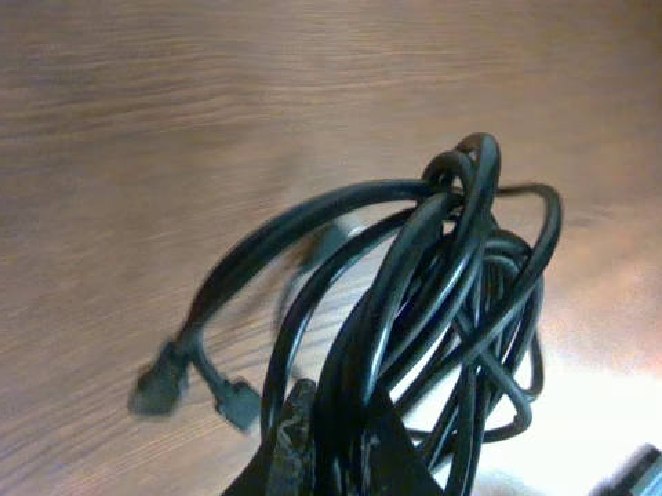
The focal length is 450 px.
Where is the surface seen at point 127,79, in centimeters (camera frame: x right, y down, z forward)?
(-11.8, -9.9, 26.4)

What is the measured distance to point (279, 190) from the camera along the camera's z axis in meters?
0.31

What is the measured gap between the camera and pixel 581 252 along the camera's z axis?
1.619 feet

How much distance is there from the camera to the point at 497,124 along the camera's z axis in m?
0.42

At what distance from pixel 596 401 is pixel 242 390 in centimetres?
43.6

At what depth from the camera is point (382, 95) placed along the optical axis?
356 mm

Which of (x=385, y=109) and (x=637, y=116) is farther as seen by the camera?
(x=637, y=116)

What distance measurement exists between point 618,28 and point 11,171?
0.65 meters

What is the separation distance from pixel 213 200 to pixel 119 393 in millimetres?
127

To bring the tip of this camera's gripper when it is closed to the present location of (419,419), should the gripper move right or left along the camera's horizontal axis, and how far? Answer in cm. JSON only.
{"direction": "right", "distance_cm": 7.2}

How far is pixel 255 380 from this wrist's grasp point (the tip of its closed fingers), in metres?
0.22

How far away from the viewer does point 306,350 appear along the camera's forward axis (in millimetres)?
319

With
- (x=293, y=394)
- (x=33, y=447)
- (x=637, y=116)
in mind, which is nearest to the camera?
(x=293, y=394)

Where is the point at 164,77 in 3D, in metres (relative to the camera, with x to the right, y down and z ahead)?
(-0.101, -0.103, 0.275)

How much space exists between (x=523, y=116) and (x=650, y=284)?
1.055 feet

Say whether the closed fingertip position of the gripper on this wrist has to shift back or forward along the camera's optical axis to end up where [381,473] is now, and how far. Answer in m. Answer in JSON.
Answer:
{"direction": "back", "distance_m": 0.034}

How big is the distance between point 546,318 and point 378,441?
451 millimetres

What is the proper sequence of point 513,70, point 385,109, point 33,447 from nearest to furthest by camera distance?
point 33,447
point 385,109
point 513,70

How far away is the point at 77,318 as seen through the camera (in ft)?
0.82

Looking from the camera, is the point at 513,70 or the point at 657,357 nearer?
the point at 513,70

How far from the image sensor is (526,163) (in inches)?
17.51

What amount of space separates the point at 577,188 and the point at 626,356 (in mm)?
231

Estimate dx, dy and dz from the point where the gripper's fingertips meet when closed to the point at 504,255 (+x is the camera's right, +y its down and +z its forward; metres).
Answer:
(0.048, -0.032, 0.034)

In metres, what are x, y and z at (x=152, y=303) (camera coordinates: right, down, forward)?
(-0.106, 0.033, 0.270)

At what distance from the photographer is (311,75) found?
0.32 metres

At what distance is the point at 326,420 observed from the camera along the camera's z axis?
0.08 m
